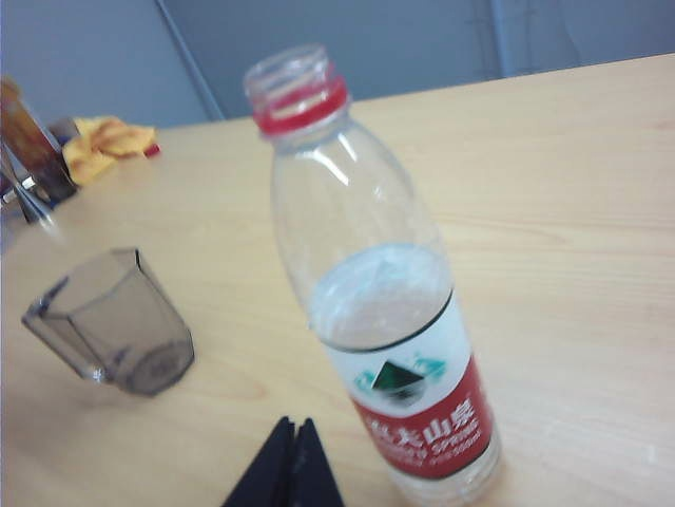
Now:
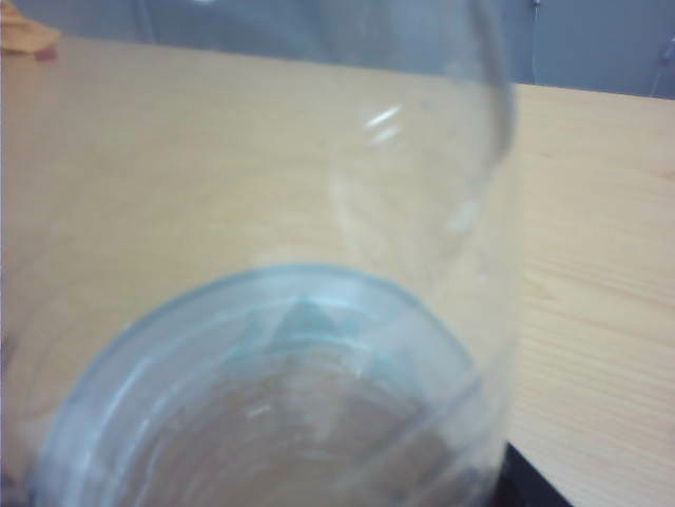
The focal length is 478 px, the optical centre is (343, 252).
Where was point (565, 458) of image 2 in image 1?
[577, 339]
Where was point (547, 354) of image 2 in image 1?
[564, 279]
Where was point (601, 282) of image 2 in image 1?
[604, 221]
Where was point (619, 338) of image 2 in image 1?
[616, 258]
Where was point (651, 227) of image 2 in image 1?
[646, 170]
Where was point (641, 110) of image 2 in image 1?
[644, 67]
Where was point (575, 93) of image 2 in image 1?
[585, 66]
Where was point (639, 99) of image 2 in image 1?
[642, 57]
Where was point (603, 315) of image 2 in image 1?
[605, 244]
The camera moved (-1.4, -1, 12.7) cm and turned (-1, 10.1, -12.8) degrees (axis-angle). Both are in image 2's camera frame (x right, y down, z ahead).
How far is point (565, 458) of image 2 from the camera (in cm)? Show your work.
Same point in image 1: (577, 339)
Lens distortion: small
With the camera's turn undone = (577, 339) rotated by (1, -10.1, 12.8) degrees = (458, 363)
Shift in x = 458 − 565 = -107 px
Pixels from centre = 458 − 343 = 115 px
Depth = (focal length × move right − pixels from centre × move ahead) / shift = (478 × (-1.4) − 115 × 12.7) / (-107) = (-669.2 − 1460.5) / (-107) = -2129.7 / (-107) = 19.9 cm
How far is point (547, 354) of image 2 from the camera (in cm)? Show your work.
Same point in image 1: (564, 279)
Lens distortion: small
With the camera's turn undone = (564, 279) rotated by (1, -10.1, 12.8) degrees = (459, 306)
Shift in x = 459 − 547 = -88 px
Pixels from centre = 459 − 343 = 116 px
Depth = (focal length × move right − pixels from centre × move ahead) / shift = (478 × (-1.4) − 116 × 12.7) / (-88) = (-669.2 − 1473.2) / (-88) = -2142.4 / (-88) = 24.3 cm
